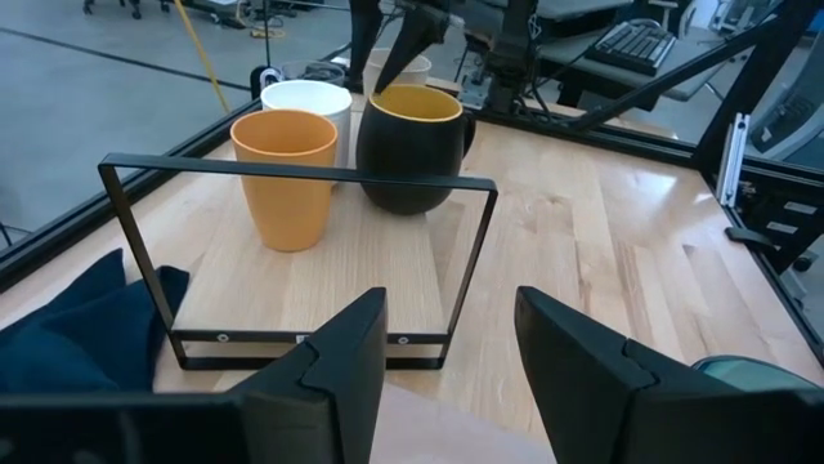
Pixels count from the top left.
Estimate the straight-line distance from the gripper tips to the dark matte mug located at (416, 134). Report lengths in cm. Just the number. 26.9
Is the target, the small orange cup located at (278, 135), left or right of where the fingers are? left
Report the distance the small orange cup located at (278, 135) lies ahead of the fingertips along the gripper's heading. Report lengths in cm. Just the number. 25.3
